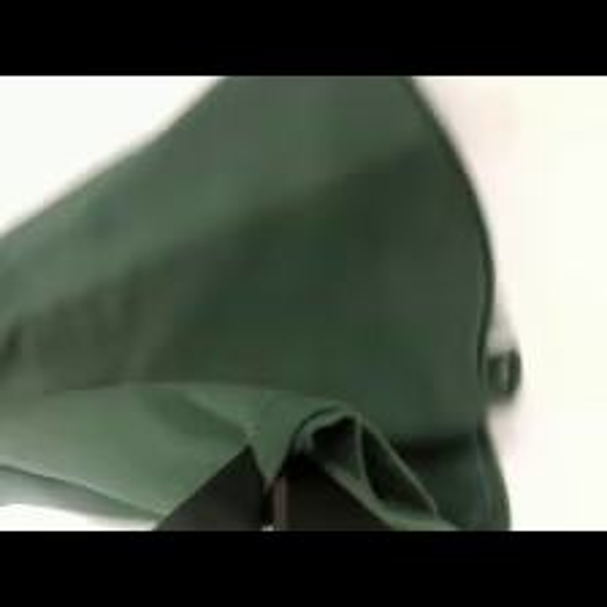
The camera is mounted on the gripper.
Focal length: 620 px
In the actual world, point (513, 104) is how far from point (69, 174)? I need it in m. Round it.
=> 0.24
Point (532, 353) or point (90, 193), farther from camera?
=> point (90, 193)
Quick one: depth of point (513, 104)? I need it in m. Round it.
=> 0.19
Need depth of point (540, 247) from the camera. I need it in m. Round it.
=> 0.19
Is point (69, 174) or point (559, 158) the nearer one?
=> point (559, 158)
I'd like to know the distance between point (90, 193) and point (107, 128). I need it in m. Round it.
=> 0.04
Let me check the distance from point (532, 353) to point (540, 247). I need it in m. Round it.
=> 0.04
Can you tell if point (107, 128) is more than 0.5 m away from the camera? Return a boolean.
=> False
